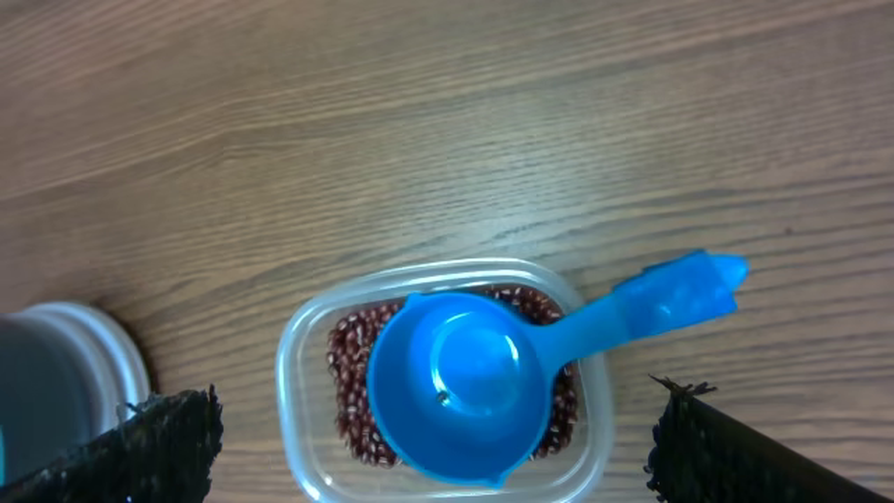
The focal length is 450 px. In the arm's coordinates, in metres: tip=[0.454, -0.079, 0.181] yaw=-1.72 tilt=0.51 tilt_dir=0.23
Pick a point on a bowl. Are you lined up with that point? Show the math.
Bowl: at (553, 479)
Going straight down, the gripper lands at: (497, 332)
Offset right in the image ~ 0.027 m
Offset up in the image ~ -0.068 m
Image right, in the arm's axes = (cos(yaw), sin(yaw)) = (cos(-1.72), sin(-1.72)) = (-0.149, -0.989)
Image up, in the arm's axes = (-sin(yaw), cos(yaw)) = (0.989, -0.149)
Move = offset right * image right + offset up * image up = 0.027 * (-0.149, -0.989) + (-0.068) * (0.989, -0.149) = (-0.071, -0.017) m
Goal = tip + move = (0.454, -0.079) + (-0.071, -0.017) = (0.383, -0.096) m
Distance to move = sqrt((-0.071)**2 + (-0.017)**2) = 0.073 m
Lined up (within 0.02 m)? 0.073 >= 0.02, so no
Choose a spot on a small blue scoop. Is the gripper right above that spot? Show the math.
Small blue scoop: at (467, 363)
Going straight down, the gripper lands at: (497, 332)
Offset right in the image ~ -0.016 m
Offset up in the image ~ -0.018 m
Image right, in the arm's axes = (cos(yaw), sin(yaw)) = (cos(-1.72), sin(-1.72)) = (-0.149, -0.989)
Image up, in the arm's axes = (-sin(yaw), cos(yaw)) = (0.989, -0.149)
Move = offset right * image right + offset up * image up = -0.016 * (-0.149, -0.989) + (-0.018) * (0.989, -0.149) = (-0.015, 0.019) m
Goal = tip + move = (0.454, -0.079) + (-0.015, 0.019) = (0.439, -0.060) m
Distance to move = sqrt((-0.015)**2 + 0.019**2) = 0.024 m
Lined up (within 0.02 m)? 0.024 >= 0.02, so no
